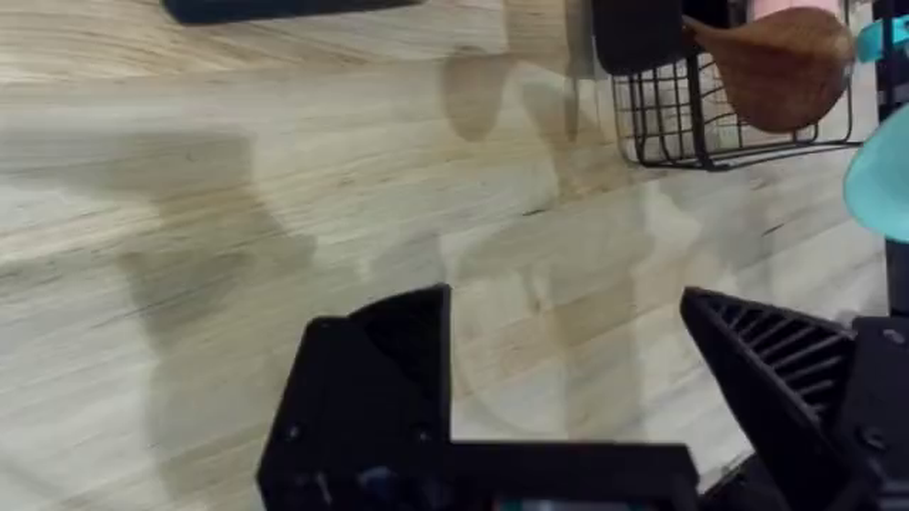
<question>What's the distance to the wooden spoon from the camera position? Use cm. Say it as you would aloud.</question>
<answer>Twenty-nine centimetres.</answer>
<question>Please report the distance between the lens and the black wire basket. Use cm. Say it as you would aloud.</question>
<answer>Fifty-six centimetres.</answer>
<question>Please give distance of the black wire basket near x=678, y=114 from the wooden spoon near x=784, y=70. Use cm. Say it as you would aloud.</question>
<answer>Twenty-eight centimetres.</answer>
